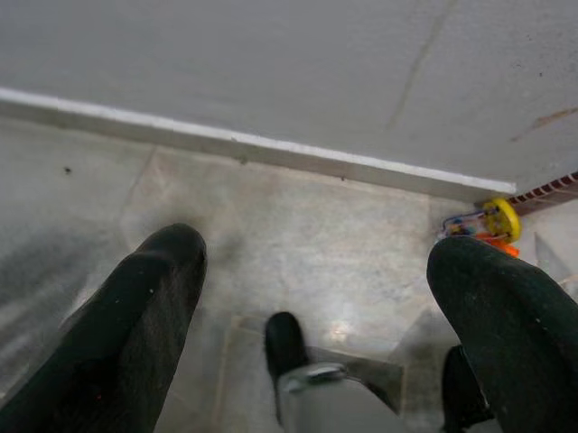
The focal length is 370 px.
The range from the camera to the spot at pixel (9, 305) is 666 millimetres.
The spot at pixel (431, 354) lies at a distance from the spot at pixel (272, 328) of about 296 millimetres.
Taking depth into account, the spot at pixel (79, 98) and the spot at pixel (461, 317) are 723 millimetres apart.
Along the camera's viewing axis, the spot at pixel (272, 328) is 651 millimetres out.
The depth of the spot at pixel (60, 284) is 677 millimetres.
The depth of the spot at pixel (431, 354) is 668 millimetres.
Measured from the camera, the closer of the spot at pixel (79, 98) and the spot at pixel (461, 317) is the spot at pixel (461, 317).
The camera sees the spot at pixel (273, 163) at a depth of 729 millimetres.
